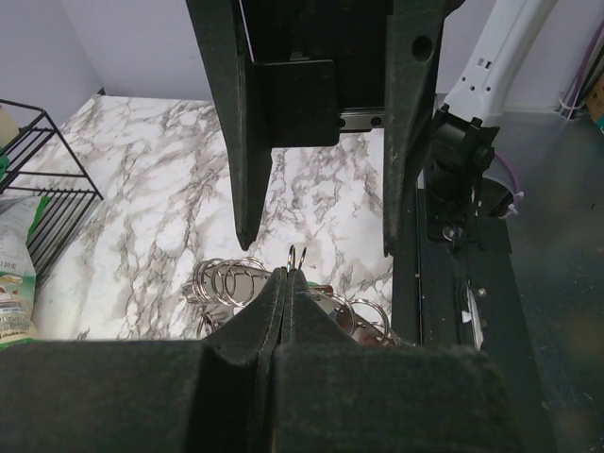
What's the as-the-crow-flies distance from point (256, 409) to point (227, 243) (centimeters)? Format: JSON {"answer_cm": 51.1}
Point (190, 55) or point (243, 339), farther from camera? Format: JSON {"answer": "point (190, 55)"}
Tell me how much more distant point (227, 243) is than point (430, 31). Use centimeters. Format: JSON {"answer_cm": 42.2}
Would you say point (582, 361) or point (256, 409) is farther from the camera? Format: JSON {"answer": "point (582, 361)"}
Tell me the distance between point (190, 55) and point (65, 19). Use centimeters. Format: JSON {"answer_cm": 26.7}
